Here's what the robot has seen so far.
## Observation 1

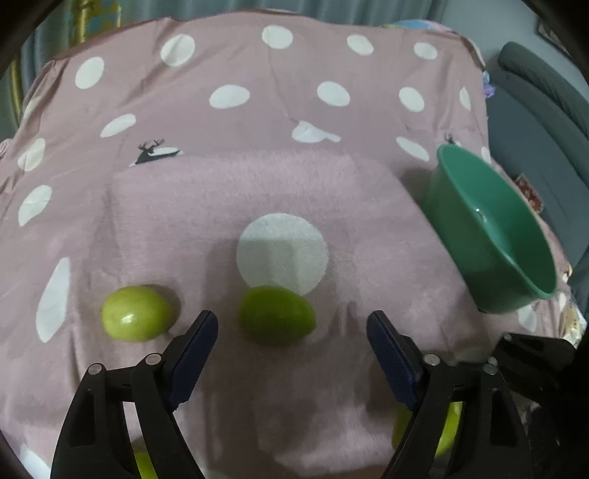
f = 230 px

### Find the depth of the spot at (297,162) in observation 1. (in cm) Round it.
Close to 20 cm.

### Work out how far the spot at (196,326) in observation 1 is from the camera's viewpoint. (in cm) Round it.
9 cm from the camera.

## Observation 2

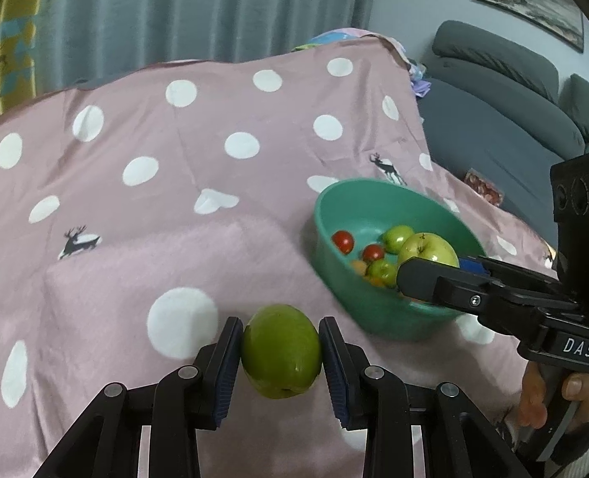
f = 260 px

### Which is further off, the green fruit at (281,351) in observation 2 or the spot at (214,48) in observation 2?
The spot at (214,48) in observation 2 sits farther back.

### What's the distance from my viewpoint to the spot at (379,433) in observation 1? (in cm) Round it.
I'd estimate 10 cm.

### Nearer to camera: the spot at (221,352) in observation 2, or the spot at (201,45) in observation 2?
The spot at (221,352) in observation 2.

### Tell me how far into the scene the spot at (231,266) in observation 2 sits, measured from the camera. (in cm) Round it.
Maybe 25 cm.

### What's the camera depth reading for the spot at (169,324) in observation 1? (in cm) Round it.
About 12 cm.

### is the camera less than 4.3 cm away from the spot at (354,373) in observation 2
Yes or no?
no

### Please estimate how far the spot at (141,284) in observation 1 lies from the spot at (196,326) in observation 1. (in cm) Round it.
Close to 8 cm.

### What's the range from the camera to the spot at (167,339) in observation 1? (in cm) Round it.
The spot at (167,339) in observation 1 sits about 12 cm away.

